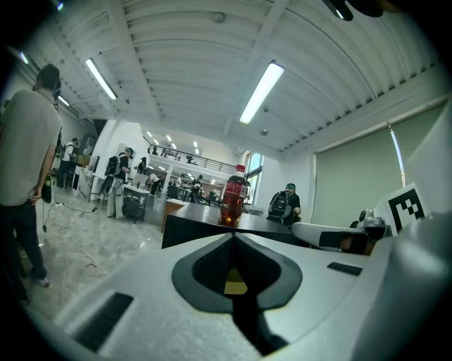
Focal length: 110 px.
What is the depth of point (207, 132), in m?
2.727
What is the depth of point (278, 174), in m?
3.108
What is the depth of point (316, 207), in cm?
192.1
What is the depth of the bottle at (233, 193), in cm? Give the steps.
True span ~ 5.6 cm
Endpoints: (224, 191), (245, 196)
Apparent span = sqrt((245 - 224)**2 + (196 - 191)**2) = 22 px
Distance = focal length * true span / apparent span = 110 * 5.6 / 22 = 28.0 cm
